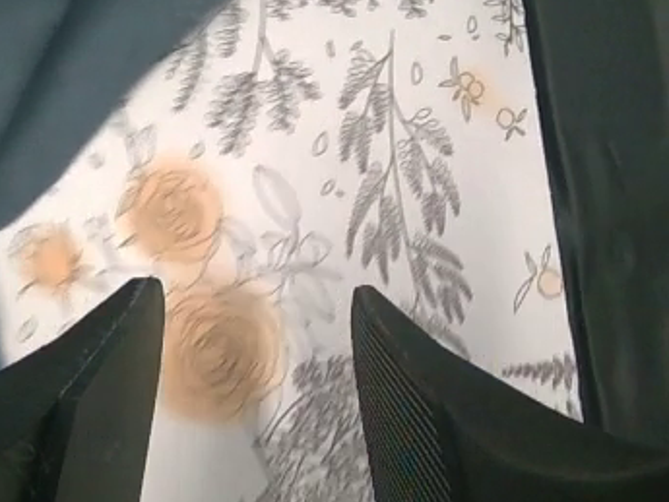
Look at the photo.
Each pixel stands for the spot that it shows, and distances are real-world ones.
Any idea how far pixel (563, 353) is from pixel (410, 41)? Reply in plain English. Answer: Around 11 cm.
What's the distance to pixel (541, 107) from the camera position? Reply in plain English. Answer: Somewhere near 24 cm.
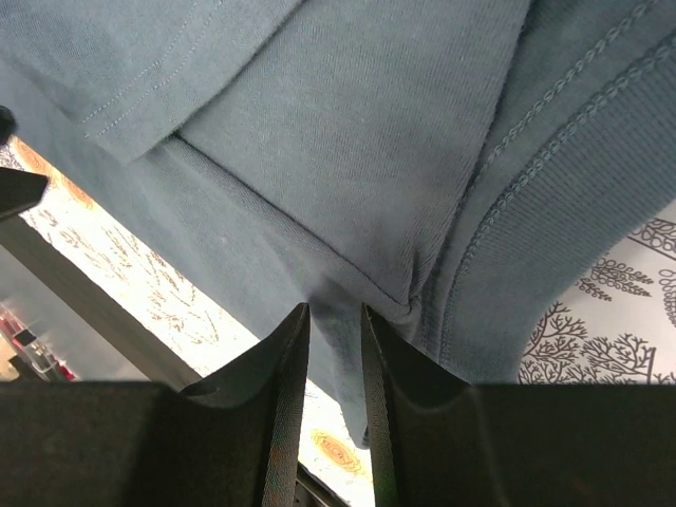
Any idea how far pixel (184, 127) is from pixel (202, 81)? Reply in plain English. Answer: Around 3 cm.
What's the distance to pixel (190, 16) from the camera position? Reply in plain English. Answer: Somewhere near 11 cm.
